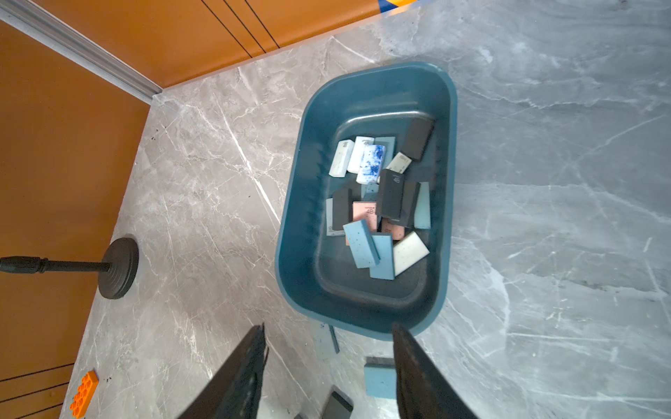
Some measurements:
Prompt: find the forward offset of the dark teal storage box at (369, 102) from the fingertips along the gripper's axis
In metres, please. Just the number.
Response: 0.253

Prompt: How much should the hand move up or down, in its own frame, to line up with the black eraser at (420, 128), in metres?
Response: up: 0.040

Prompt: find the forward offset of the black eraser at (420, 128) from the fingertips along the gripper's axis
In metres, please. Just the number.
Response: 0.216

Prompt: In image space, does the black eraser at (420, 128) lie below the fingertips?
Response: no

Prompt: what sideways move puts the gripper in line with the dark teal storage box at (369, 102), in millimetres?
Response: right: 49

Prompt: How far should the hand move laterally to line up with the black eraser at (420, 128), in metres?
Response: right: 0.104

